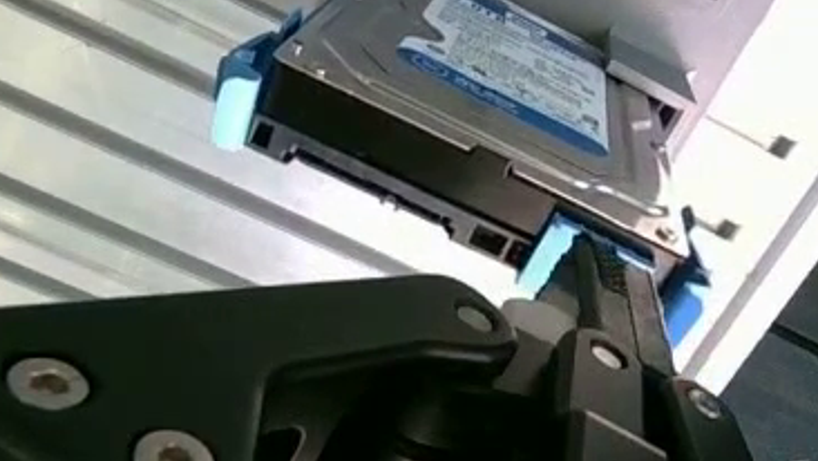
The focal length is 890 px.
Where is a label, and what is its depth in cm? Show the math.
Pixel: (495, 68)
Edges: (422, 15), (604, 106)
Span in pixels = sqrt((604 - 422)^2 + (106 - 15)^2) = 203 px
Actual span ≈ 5.7 cm
Distance = focal length * actual span / span in pixels = 890 * 5.7 / 203 = 25.0 cm
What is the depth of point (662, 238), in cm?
20.3
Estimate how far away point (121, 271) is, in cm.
38.6
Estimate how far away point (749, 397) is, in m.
1.390
